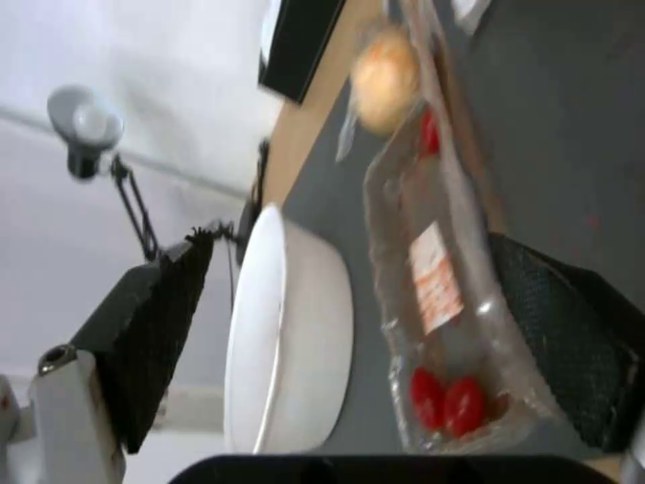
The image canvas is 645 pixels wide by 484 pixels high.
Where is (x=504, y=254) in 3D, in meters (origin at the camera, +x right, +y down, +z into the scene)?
(0.061, 0.003, 0.108)

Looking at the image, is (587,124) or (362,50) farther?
(362,50)

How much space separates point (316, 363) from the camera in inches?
12.56

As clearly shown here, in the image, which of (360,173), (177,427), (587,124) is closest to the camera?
(587,124)

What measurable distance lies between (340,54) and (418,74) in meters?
0.268

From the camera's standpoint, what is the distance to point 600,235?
164 mm

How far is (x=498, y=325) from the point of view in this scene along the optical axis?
203mm

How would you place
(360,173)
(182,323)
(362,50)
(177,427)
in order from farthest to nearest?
(177,427)
(360,173)
(362,50)
(182,323)

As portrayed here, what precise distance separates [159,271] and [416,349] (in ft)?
0.651

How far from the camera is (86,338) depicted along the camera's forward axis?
0.074m

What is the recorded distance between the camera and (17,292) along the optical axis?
86.6cm

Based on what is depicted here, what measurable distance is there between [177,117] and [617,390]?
949 mm

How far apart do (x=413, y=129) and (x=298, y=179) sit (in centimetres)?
35.0

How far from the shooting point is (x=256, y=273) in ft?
1.562

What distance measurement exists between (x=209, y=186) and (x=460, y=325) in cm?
96.1

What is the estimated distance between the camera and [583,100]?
181 millimetres

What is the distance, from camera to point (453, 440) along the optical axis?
19.5cm

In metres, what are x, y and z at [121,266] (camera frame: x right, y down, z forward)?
(-0.592, 0.055, 0.971)

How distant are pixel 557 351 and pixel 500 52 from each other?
0.208 metres

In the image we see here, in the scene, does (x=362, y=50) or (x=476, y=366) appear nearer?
(x=476, y=366)

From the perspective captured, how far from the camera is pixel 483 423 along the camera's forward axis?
19.2cm

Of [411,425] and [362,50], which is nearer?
[411,425]

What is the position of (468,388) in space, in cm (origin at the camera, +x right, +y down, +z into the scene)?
(9.1, 6.7, 19.9)
